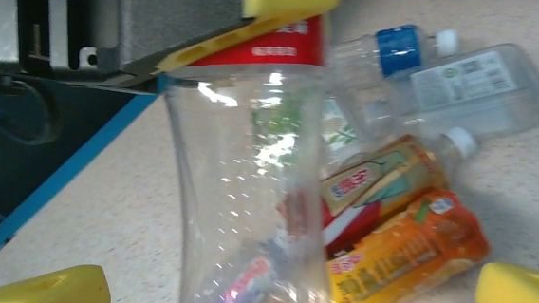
**Question:** Can you tell me which way the gripper should slide sideways to avoid the crumpled orange bottle near (408, 259)?
Options: left | right
**Answer:** left

**Question:** Horizontally in the frame, is the blue cap near (399, 50) to the right or left of the hand?
Options: left | right
**Answer:** right

**Question:** When the crumpled orange bottle near (408, 259) is the comparison point, does the blue cap near (399, 50) sit closer to the camera or farther from it?
Options: farther | closer
**Answer:** farther

